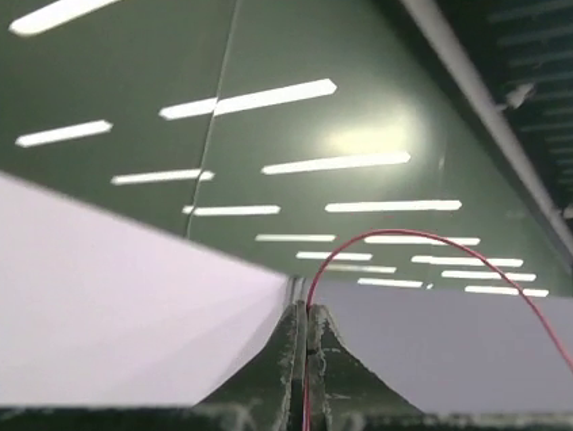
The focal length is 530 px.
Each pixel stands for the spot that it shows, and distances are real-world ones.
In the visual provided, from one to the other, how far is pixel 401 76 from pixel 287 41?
0.747 meters

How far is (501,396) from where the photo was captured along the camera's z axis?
2.672 feet

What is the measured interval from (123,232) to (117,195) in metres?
0.426

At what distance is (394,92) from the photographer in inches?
86.60

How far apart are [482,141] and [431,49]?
73.1cm

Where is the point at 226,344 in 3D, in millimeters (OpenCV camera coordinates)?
(-109, 237, 961)

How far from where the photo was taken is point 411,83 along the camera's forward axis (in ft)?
7.567

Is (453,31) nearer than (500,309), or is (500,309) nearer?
(500,309)

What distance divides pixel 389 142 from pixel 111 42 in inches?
49.65

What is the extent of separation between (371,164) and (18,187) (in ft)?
5.064

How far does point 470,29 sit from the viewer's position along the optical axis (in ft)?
7.403

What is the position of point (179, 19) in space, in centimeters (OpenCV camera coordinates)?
(-25.9, -47.4, 133.6)

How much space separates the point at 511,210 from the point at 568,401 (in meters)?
2.740

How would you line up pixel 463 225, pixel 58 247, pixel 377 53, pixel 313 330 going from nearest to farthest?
pixel 313 330 < pixel 58 247 < pixel 377 53 < pixel 463 225

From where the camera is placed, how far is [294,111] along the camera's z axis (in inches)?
66.42

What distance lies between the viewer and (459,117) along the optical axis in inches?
105.24

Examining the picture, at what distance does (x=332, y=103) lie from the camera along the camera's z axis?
1850mm

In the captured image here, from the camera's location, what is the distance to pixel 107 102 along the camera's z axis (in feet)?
3.837

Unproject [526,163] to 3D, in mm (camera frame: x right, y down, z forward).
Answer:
(1362, -296, 2961)

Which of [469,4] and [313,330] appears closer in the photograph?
[313,330]

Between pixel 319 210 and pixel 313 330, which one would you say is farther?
pixel 319 210

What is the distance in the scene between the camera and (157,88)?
4.187 ft

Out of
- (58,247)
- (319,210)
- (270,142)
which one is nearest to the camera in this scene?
(58,247)
